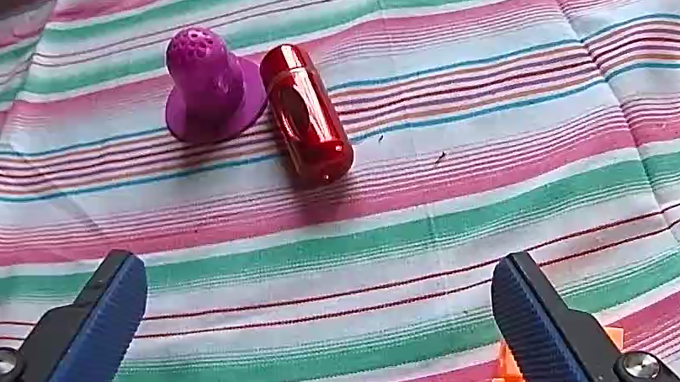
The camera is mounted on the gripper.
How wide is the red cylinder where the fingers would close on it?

2.6 cm

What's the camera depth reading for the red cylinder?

21.3 cm

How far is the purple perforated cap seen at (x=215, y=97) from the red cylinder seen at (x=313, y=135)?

5.9 cm

